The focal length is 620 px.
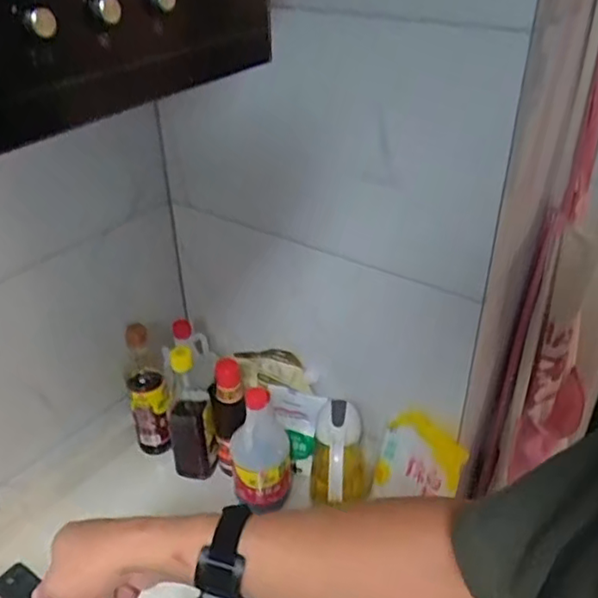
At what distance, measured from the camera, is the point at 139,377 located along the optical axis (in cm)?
107.6

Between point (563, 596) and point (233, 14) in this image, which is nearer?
point (563, 596)

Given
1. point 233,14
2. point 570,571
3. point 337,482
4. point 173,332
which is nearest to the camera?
point 570,571

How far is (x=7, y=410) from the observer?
92.6 centimetres

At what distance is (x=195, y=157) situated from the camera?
1.00 meters

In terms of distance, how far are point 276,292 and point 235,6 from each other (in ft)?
2.44

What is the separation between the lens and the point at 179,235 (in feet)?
3.64

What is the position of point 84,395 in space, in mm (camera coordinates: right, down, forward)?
(-369, 167, 1075)

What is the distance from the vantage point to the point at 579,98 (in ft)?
3.23

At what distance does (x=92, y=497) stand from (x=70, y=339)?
27.2 cm

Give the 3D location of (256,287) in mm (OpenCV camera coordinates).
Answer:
(-75, -20, 1090)

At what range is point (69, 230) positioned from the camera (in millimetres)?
1030

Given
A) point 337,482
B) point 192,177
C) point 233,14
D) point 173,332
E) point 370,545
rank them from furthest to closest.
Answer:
point 173,332 → point 192,177 → point 337,482 → point 370,545 → point 233,14

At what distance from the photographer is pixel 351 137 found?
0.77 metres

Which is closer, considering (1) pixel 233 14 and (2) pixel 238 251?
(1) pixel 233 14

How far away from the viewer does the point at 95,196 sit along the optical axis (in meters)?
1.04

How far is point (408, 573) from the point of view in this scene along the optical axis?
44.7 cm

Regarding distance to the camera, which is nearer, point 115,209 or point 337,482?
point 337,482

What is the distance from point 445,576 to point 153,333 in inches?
32.08

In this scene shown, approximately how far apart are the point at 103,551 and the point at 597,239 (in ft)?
2.67

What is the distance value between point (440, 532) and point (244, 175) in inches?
26.53

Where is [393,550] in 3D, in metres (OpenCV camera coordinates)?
(0.068, 0.181, 0.450)

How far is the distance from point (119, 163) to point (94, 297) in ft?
0.77
